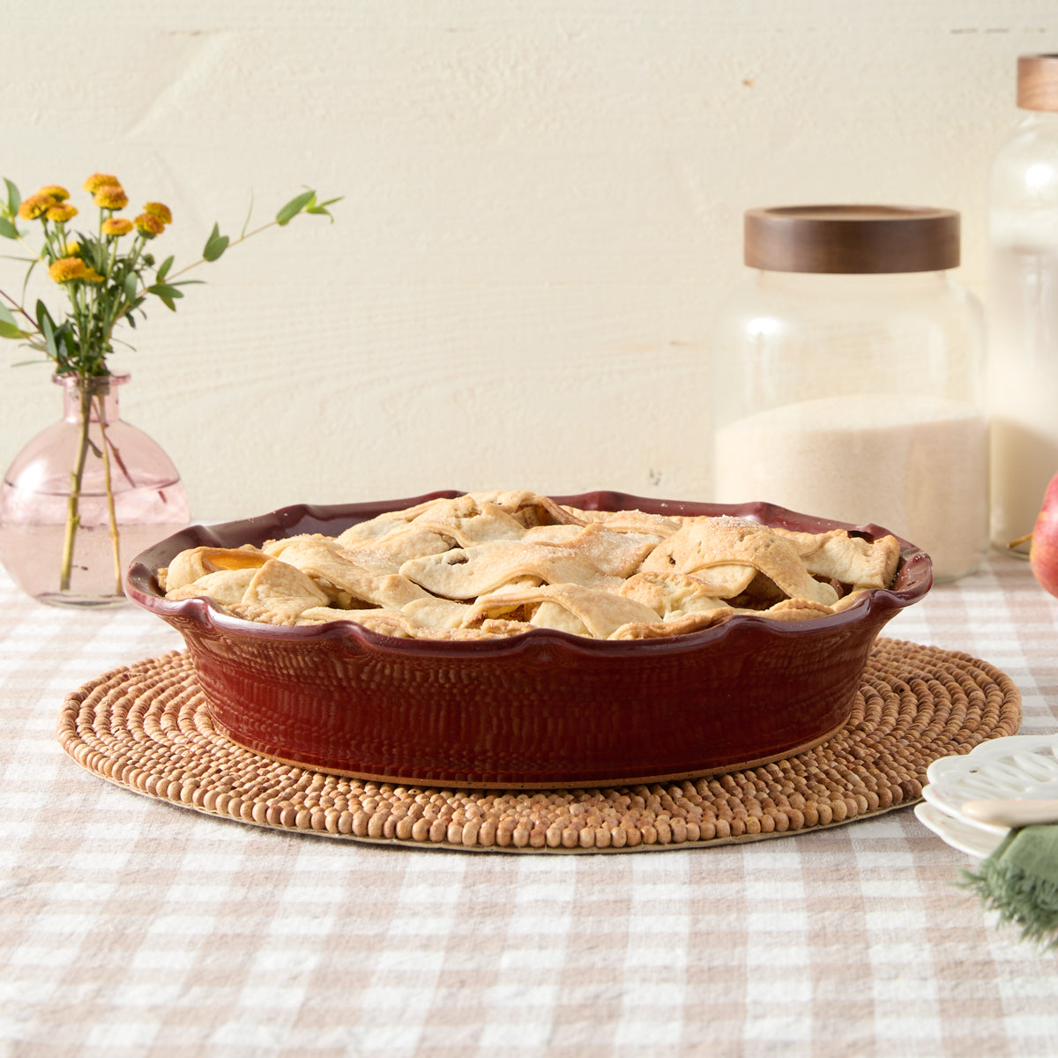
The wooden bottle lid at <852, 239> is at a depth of 105.4 cm.
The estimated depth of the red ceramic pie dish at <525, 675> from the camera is 75.8 cm.
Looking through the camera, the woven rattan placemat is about 77.8 cm away.
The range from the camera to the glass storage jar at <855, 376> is 110.3 cm.
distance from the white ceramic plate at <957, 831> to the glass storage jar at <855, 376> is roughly 42.3 cm
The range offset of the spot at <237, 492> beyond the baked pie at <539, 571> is 49.1 cm.
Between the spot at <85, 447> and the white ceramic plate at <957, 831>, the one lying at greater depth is the spot at <85, 447>.
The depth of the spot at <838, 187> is 121.7 cm.
